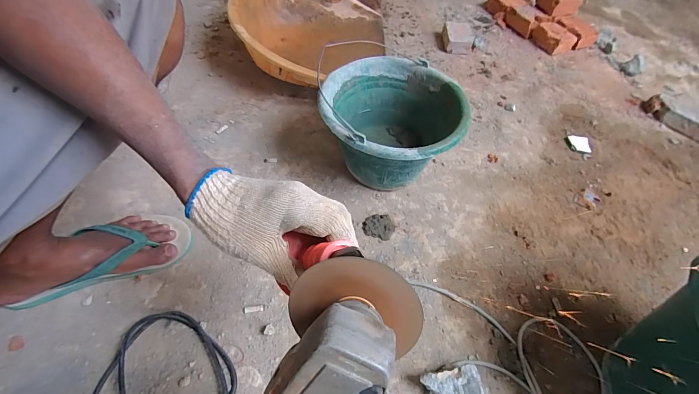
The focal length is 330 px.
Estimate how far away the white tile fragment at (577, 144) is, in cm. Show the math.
Edges: (566, 142), (590, 146)
True size ≈ 5.9 cm
Size in the image = √((590 − 566)² + (146 − 142)²) = 24 px
Distance from the camera = focal length × true size / size in the image = 330 × 5.9 / 24 = 81.1 cm
